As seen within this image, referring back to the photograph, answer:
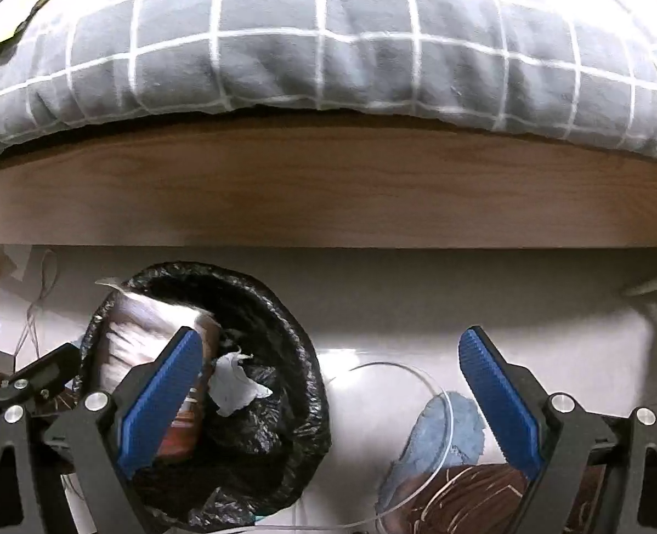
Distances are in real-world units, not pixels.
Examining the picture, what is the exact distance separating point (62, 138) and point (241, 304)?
24.7 cm

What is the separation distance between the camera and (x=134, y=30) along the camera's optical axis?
11.9 cm

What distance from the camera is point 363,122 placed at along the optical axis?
18.8 centimetres

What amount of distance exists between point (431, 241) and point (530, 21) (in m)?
0.228

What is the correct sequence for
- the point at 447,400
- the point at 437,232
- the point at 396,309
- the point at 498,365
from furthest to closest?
the point at 396,309
the point at 447,400
the point at 437,232
the point at 498,365

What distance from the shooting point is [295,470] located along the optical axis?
0.251 metres

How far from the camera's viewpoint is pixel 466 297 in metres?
0.572

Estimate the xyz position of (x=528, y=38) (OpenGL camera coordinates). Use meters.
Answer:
(0.102, 0.114, -0.119)

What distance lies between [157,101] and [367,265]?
1.619ft

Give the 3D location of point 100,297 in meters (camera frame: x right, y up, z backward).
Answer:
(-0.475, -0.072, -0.587)

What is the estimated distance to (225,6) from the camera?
0.115 meters

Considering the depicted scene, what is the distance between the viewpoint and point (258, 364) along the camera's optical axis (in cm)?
45.5

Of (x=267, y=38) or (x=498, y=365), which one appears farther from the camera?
(x=267, y=38)

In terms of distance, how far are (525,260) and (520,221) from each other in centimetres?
37.8

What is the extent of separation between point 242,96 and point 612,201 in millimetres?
335

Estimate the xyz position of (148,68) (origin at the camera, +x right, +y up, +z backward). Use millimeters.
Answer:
(-90, 96, -128)

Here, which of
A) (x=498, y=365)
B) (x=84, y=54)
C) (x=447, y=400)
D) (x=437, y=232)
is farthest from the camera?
(x=447, y=400)

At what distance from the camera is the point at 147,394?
7.6 cm

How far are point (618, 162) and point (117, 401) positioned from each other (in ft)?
1.108

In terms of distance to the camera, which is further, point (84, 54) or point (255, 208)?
point (255, 208)

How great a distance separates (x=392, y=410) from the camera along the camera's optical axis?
512 mm

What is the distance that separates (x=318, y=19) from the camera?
0.401 feet

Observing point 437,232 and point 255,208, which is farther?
point 437,232
